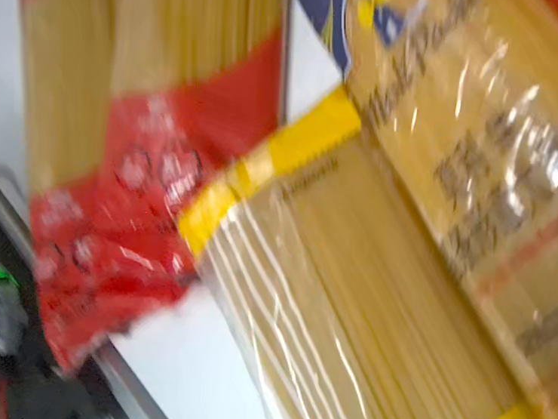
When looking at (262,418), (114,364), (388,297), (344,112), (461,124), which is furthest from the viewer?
(114,364)

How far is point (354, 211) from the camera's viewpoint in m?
0.184

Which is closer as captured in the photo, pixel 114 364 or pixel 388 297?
pixel 388 297

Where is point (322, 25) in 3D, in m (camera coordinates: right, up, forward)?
(0.018, 0.069, 0.200)

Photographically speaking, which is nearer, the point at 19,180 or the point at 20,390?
the point at 20,390

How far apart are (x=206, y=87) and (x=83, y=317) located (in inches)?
4.50

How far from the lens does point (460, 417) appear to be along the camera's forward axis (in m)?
0.153

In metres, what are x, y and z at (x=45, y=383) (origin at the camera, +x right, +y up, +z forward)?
(-0.114, -0.083, 0.315)

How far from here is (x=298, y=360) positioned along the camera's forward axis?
0.604 ft

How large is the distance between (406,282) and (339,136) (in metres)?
0.058

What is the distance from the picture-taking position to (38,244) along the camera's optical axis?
0.285m

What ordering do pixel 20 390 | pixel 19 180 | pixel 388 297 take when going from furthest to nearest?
pixel 19 180 > pixel 20 390 > pixel 388 297

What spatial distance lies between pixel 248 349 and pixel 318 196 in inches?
2.27

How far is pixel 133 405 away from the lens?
0.943 feet

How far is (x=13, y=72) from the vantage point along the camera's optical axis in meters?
0.385

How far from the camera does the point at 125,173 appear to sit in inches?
9.88

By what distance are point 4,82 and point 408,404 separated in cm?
34.2

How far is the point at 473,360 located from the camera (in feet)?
0.511

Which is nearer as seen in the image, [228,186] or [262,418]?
[228,186]

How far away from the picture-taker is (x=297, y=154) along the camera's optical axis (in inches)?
7.79

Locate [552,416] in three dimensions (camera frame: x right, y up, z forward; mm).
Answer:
(79, -57, 136)

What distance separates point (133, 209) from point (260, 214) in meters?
0.075

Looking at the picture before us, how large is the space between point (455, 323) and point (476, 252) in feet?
0.083
